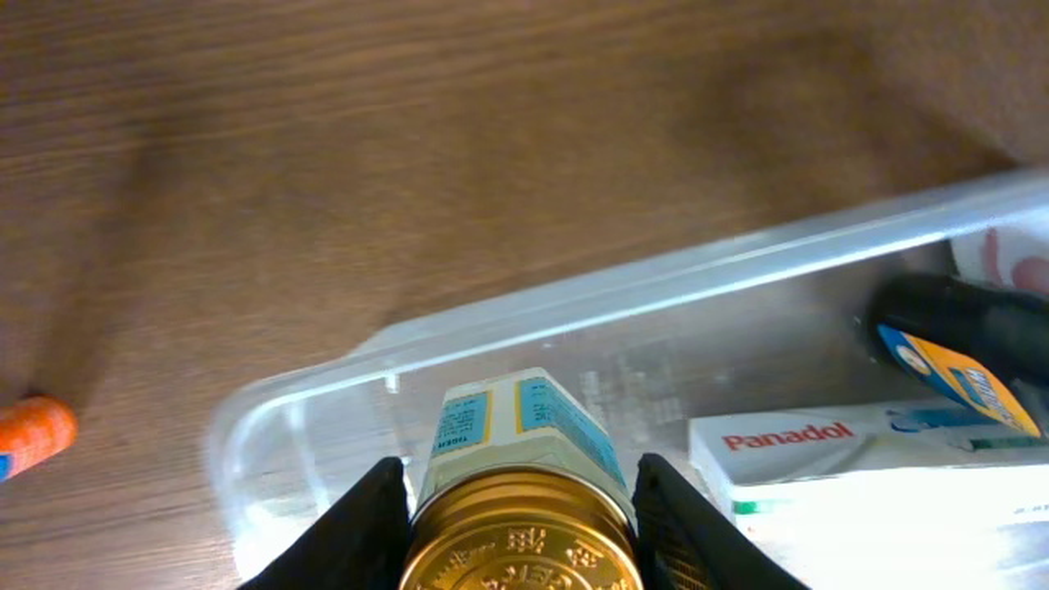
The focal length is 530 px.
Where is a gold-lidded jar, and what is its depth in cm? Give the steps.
Pixel: (522, 530)
Edge pixels: (413, 527), (630, 527)
Apparent span = 630 - 413 = 217 px
Actual span: about 3.1 cm
Distance from the camera = focal length * actual span / apparent span = 530 * 3.1 / 217 = 7.6 cm
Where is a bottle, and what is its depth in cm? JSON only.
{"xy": [959, 330], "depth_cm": 17.3}
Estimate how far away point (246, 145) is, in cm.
21.8
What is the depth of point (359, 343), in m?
0.232
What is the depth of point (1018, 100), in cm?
21.0
